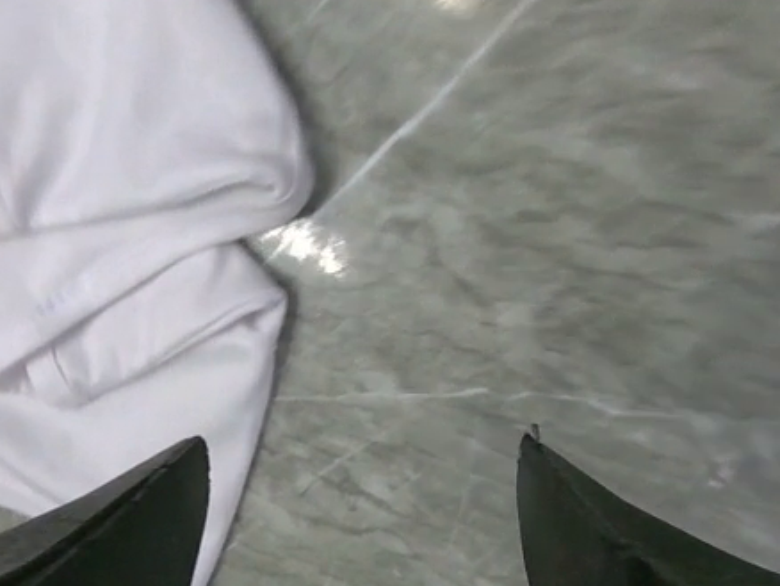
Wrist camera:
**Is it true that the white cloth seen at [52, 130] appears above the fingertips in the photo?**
yes

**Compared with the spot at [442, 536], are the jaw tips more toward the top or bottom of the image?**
top

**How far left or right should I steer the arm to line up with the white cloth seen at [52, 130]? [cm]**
left 11.6 cm

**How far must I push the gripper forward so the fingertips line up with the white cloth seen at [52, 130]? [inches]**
5.7 in

